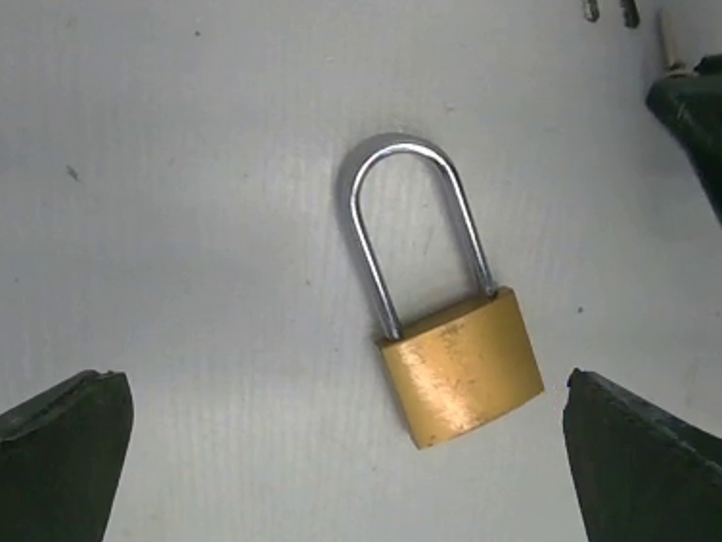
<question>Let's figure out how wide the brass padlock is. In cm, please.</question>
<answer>5 cm</answer>
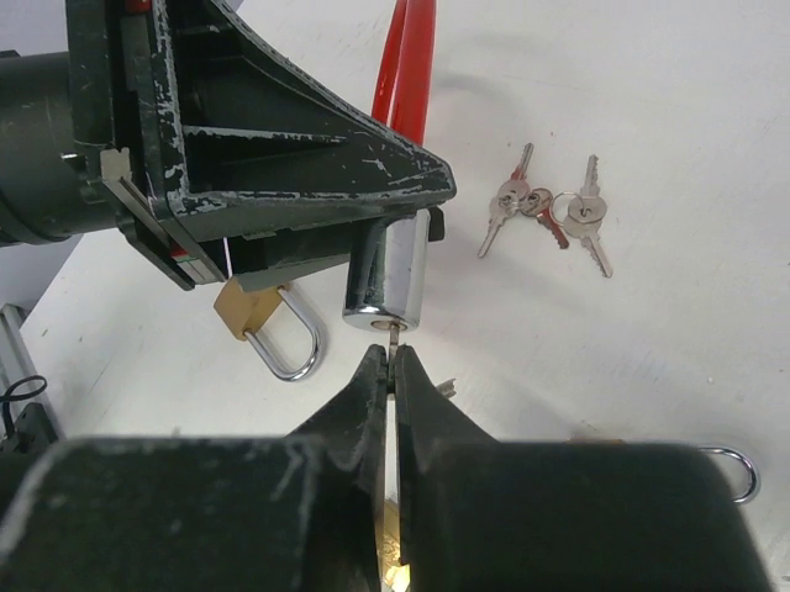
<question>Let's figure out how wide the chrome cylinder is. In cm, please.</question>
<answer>2 cm</answer>
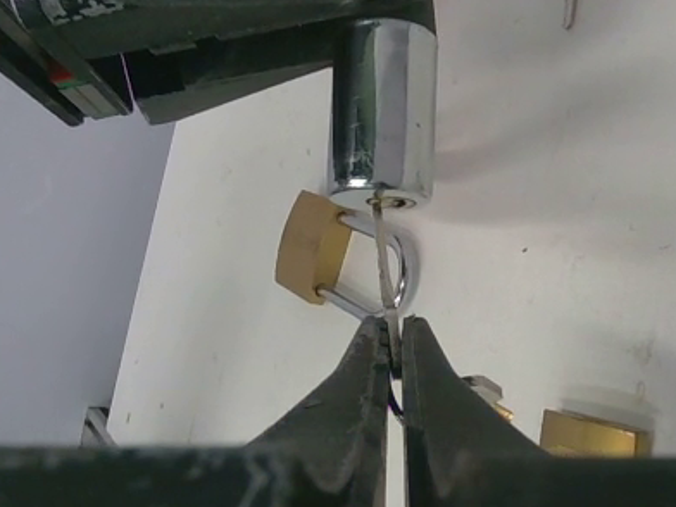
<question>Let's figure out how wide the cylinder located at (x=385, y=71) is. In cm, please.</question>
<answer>2 cm</answer>
